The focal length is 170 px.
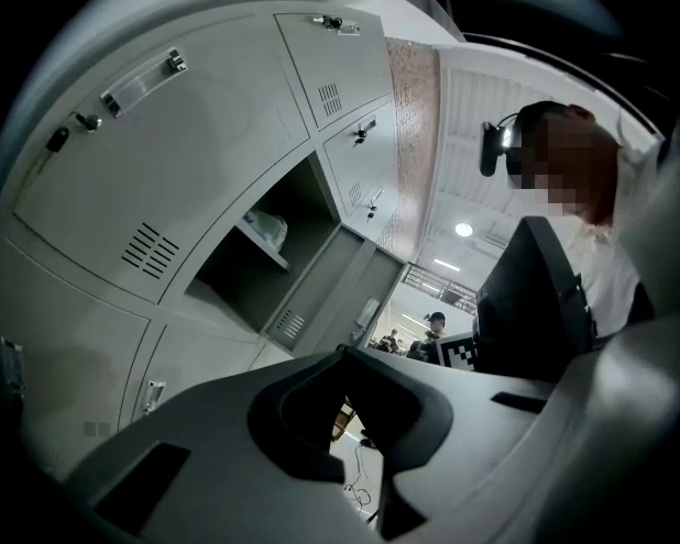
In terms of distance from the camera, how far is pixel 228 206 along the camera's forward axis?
0.237m

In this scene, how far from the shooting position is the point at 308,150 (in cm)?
30.9

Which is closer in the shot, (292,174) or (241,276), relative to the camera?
(292,174)

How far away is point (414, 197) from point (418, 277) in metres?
3.020

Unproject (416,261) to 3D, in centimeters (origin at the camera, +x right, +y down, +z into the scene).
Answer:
(280.9, -40.4, 576.0)

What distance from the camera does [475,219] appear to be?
3.644 metres

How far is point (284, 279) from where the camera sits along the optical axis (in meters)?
0.495

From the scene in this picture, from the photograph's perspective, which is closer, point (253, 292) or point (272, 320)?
point (272, 320)

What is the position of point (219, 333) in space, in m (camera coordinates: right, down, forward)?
(-0.268, 0.137, 0.312)

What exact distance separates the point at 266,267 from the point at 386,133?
664 mm

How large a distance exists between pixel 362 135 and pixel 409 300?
500.0 centimetres

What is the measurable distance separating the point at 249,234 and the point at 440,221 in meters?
5.477

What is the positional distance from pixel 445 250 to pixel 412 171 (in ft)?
13.201

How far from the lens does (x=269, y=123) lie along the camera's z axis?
21.6 cm

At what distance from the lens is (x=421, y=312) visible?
458.1 cm

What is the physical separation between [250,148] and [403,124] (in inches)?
75.74

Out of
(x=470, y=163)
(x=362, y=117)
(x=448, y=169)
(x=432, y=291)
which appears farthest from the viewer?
(x=432, y=291)

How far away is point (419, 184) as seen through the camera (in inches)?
105.35

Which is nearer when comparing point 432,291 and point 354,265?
point 354,265

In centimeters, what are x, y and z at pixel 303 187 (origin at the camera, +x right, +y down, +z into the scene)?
(-11.5, -26.2, 47.5)

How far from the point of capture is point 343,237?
534mm

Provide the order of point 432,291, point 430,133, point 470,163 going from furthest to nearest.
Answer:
point 432,291 > point 470,163 > point 430,133

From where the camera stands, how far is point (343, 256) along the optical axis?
517 millimetres
